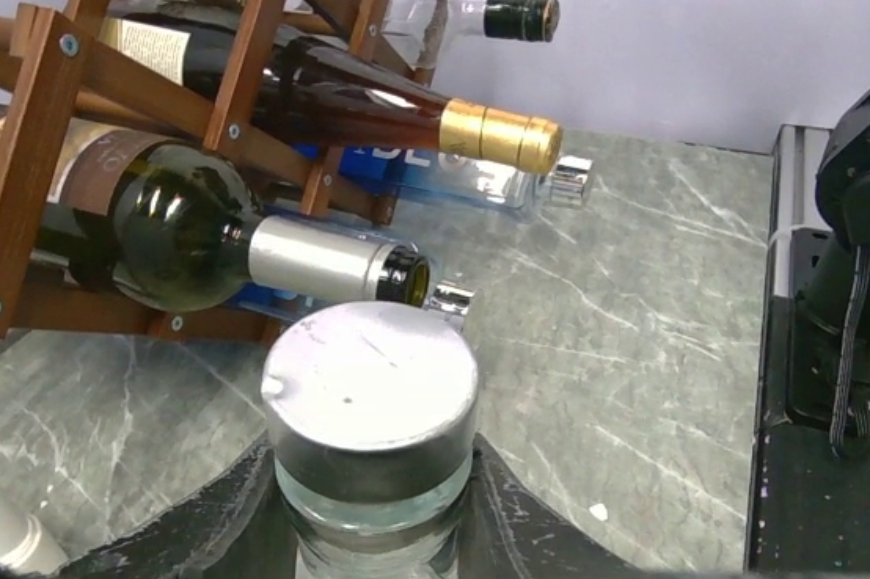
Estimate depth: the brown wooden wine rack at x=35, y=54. About 246 mm
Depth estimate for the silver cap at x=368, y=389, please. About 99 mm
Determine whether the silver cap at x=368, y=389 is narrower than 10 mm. No
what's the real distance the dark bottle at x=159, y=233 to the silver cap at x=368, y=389 About 207 mm
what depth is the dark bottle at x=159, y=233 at About 274 mm
